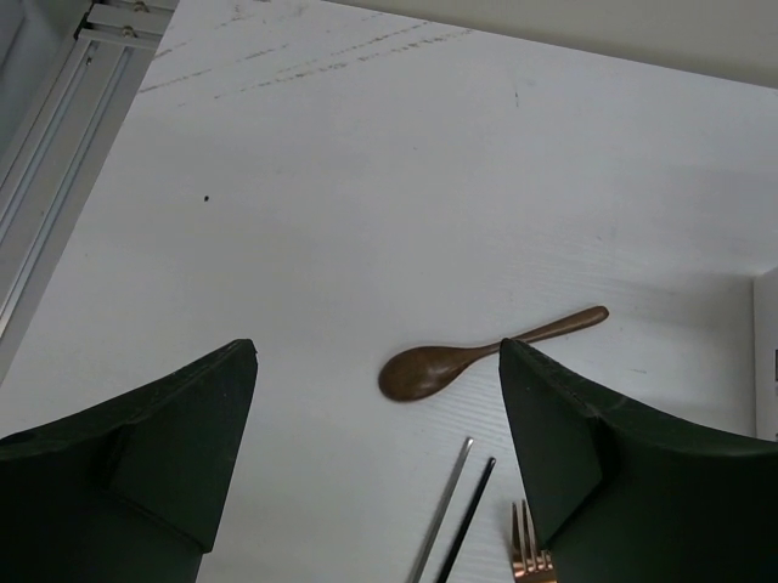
[request] If you were aiming the camera, would you swing it left or right to put the gold fork seen at (525, 549) dead centre?
[reply] right
[request] If y coordinates were measured upward from the bottom edge of the photo, which of the brown wooden spoon seen at (422, 371) or the gold fork seen at (525, 549) would have the smaller y?
[reply] the gold fork
